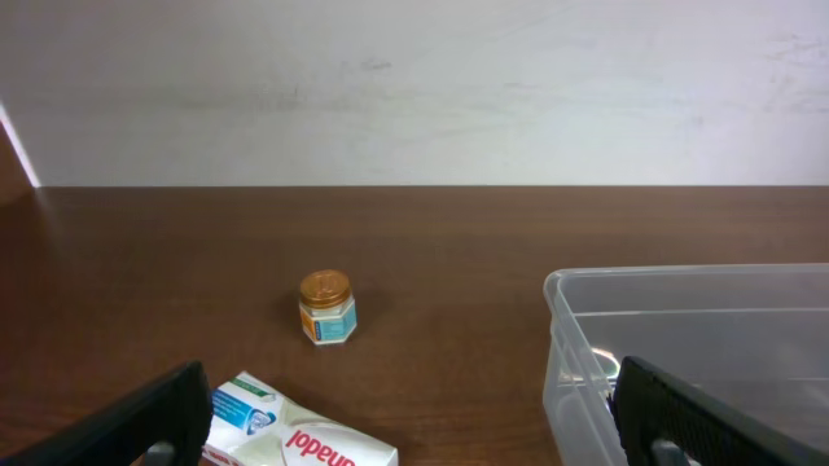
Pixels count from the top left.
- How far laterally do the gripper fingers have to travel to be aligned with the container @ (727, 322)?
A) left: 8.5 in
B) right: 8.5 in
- B) right: 8.5 in
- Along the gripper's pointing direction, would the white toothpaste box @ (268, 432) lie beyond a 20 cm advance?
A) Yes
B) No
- B) No
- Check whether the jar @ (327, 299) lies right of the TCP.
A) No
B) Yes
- A) No
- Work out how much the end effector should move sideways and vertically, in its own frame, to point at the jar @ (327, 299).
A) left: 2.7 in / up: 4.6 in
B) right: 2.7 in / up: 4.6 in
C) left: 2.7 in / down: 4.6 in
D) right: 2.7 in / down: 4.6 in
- C) left: 2.7 in / down: 4.6 in
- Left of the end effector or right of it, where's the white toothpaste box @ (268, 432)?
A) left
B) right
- A) left
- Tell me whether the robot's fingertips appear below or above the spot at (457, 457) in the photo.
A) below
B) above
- B) above
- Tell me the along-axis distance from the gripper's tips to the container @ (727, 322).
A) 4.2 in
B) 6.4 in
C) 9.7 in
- B) 6.4 in
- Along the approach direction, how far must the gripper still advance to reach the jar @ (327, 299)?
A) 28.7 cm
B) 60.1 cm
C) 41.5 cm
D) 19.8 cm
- D) 19.8 cm
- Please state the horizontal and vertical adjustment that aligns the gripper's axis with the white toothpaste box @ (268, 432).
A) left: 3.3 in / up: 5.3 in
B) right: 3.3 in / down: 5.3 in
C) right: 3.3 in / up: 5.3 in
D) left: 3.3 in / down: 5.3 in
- D) left: 3.3 in / down: 5.3 in
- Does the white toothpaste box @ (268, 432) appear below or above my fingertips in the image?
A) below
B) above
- A) below
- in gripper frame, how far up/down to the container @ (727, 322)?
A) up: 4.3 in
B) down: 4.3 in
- B) down: 4.3 in
